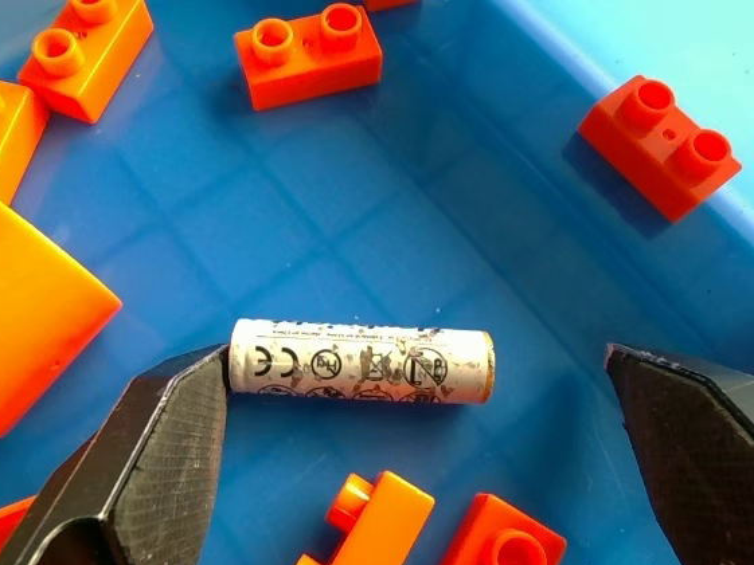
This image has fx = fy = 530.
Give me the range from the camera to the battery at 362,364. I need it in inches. 3.8 in.
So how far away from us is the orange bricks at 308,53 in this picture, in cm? 12.5 cm.
